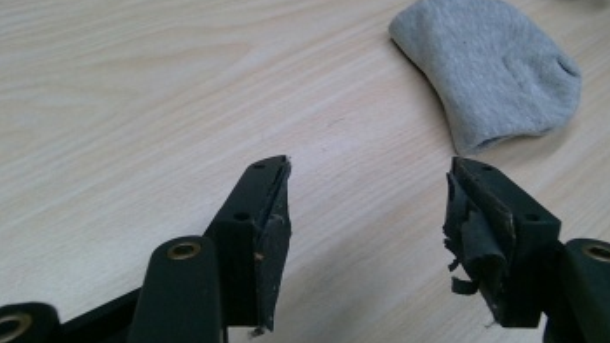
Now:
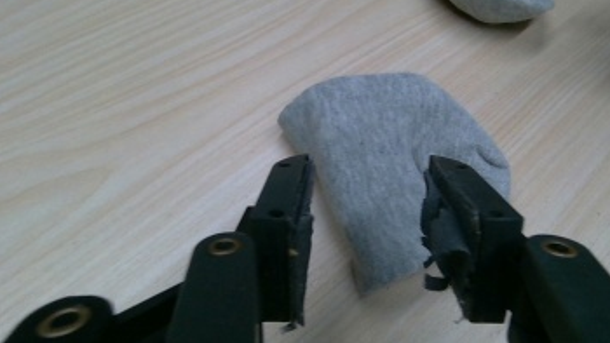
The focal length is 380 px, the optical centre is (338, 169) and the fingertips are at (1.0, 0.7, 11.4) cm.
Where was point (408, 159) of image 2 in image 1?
[499, 61]
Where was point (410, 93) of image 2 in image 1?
[501, 14]
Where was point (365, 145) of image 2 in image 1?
[467, 44]
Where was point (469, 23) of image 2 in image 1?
out of view
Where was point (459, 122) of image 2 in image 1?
[541, 40]
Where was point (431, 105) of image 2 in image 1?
[518, 26]
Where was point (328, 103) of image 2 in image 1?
[439, 9]
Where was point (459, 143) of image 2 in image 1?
[542, 52]
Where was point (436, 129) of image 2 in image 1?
[521, 44]
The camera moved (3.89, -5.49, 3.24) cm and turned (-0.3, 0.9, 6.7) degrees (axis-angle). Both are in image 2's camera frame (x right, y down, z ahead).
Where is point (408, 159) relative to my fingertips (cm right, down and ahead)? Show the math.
Match in image 1: (499, 61)
Lens distortion: small
Without the rotation = (499, 61) rotated by (0.3, -0.9, -6.7) degrees = (479, 42)
Shift in y = 42 - 159 = -117 px
Pixels from centre = 42 - 169 = -127 px
Depth = (focal length * move down - pixels from centre * move ahead) / shift = (380 * (-5.49) - (-127) * 3.24) / (-117) = (-2086.2 - (-411.48)) / (-117) = -1674.72 / (-117) = 14.3 cm
Right of the camera = (x - centre x) * depth / focal length = (408 - 338) * 14.3 / 380 = 2.6 cm
Down from the camera = (y - centre y) * depth / focal length = (159 - 169) * 14.3 / 380 = -0.4 cm
From the fingertips = (right, down, depth) - fingertips = (2.6, -0.4, 14.3) - (1.0, 0.7, 11.4) = (1.6, -1.1, 2.9) cm
Between the fingers? no
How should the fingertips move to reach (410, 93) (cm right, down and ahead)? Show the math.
Match in image 1: (501, 14)
Lens distortion: small
Without the rotation = (501, 14) rotated by (0.3, -0.9, -6.7) degrees = (475, -5)
Shift in y = -5 - 93 = -98 px
Pixels from centre = -5 - 169 = -174 px
Depth = (focal length * move down - pixels from centre * move ahead) / shift = (380 * (-5.49) - (-174) * 3.24) / (-98) = (-2086.2 - (-563.76)) / (-98) = -1522.44 / (-98) = 15.5 cm
Right of the camera = (x - centre x) * depth / focal length = (410 - 338) * 15.5 / 380 = 2.9 cm
Down from the camera = (y - centre y) * depth / focal length = (93 - 169) * 15.5 / 380 = -3.1 cm
From the fingertips = (right, down, depth) - fingertips = (2.9, -3.1, 15.5) - (1.0, 0.7, 11.4) = (1.9, -3.8, 4.1) cm
Between the fingers? no
